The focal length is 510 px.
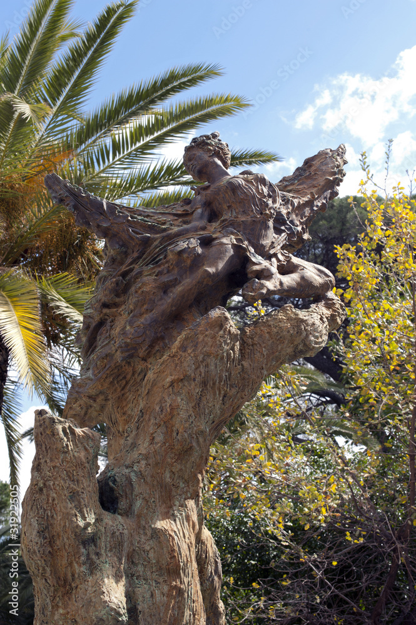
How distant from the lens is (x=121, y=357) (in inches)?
115

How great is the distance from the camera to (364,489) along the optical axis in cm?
530

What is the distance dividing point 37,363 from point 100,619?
11.0 ft

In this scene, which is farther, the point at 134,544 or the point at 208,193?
the point at 208,193

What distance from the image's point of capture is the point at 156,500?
2.40 m

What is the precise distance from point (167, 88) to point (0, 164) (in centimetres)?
255

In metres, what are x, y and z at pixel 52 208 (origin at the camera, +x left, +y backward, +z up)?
(1.93, -6.30, 1.30)

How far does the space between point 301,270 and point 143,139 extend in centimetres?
423

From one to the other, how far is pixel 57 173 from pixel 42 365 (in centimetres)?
268

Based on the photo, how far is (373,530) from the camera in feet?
16.3

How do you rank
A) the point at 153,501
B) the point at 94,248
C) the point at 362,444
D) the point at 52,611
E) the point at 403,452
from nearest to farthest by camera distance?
the point at 52,611 < the point at 153,501 < the point at 403,452 < the point at 94,248 < the point at 362,444

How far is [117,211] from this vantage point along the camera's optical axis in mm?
3328

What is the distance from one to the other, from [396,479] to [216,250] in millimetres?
3853

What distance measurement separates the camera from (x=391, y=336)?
4.81 m

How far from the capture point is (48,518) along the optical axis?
200cm

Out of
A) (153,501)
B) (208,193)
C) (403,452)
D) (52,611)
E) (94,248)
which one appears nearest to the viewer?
(52,611)

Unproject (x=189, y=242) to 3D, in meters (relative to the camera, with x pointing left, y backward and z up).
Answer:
(0.11, -3.04, 0.42)

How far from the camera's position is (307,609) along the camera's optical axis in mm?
5379

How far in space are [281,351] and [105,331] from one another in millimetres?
1107

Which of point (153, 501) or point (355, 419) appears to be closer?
point (153, 501)

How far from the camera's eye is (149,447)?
2492mm

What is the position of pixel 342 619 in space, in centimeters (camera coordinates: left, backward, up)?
(-141, -531, -322)

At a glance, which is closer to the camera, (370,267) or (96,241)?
(370,267)
